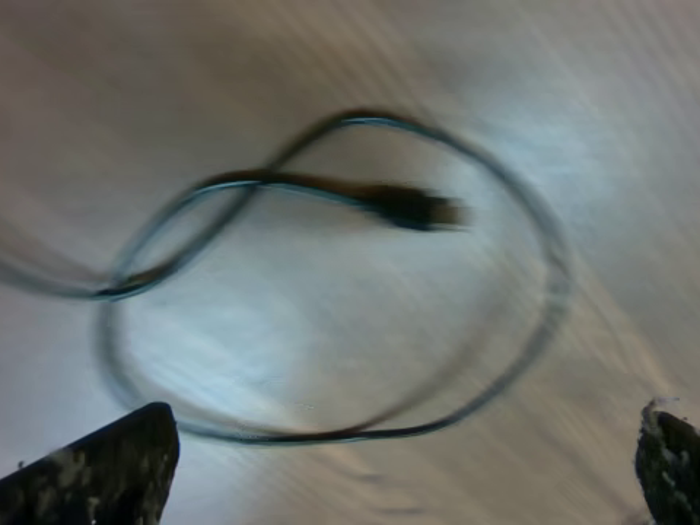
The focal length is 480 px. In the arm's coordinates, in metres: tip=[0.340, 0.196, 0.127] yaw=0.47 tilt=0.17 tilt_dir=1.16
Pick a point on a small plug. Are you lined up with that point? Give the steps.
Small plug: pixel (416, 210)
Spot straight below the gripper: (373, 237)
Offset right in the picture ≈ 0.020 m
Offset up in the picture ≈ 0.012 m
Picture right, in the arm's axes = (cos(yaw), sin(yaw)) = (cos(0.47), sin(0.47)) = (0.892, 0.453)
Picture up, in the arm's axes = (-sin(yaw), cos(yaw)) = (-0.453, 0.892)
Move = offset right · picture right + offset up · picture up = 0.020 · (0.892, 0.453) + 0.012 · (-0.453, 0.892) = (0.012, 0.020) m
Target = tip + move = (0.340, 0.196) + (0.012, 0.020) = (0.352, 0.216) m
Distance to move = √(0.012² + 0.020²) = 0.023 m
Lined up (within 0.02 m)? 0.023 ≥ 0.02, so no
